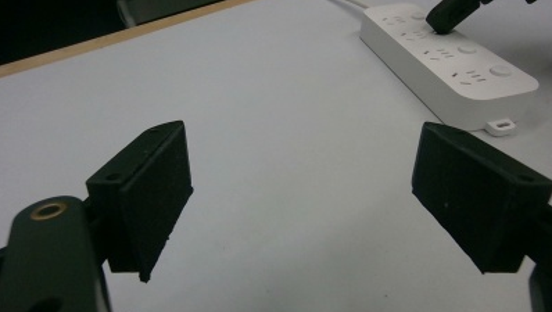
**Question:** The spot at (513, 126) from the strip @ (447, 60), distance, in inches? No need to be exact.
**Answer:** 3in

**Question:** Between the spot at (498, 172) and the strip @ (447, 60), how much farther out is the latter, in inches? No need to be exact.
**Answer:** 8in

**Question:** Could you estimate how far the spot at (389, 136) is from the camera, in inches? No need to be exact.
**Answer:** 10in

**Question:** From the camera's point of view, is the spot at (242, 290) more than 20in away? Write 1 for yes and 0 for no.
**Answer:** 0

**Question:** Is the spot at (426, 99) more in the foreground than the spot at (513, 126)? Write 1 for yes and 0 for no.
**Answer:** 0

